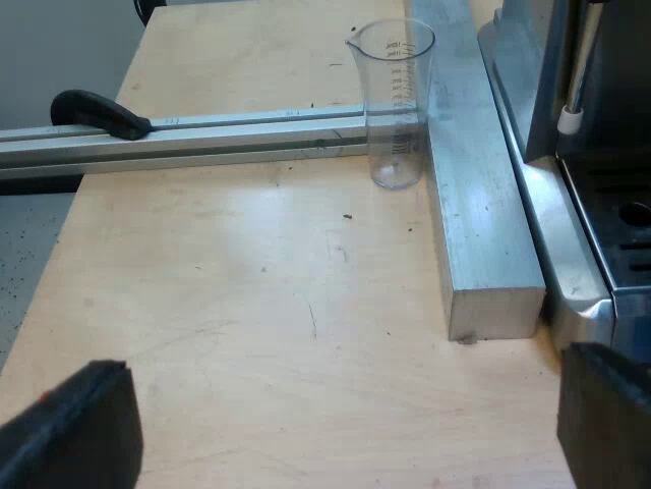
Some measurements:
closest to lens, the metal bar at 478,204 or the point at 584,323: The point at 584,323
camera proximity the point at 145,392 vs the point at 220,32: The point at 145,392
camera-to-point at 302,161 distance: 0.514m
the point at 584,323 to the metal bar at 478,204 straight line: 0.100m
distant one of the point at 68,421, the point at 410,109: The point at 410,109
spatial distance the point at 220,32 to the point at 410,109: 0.331m
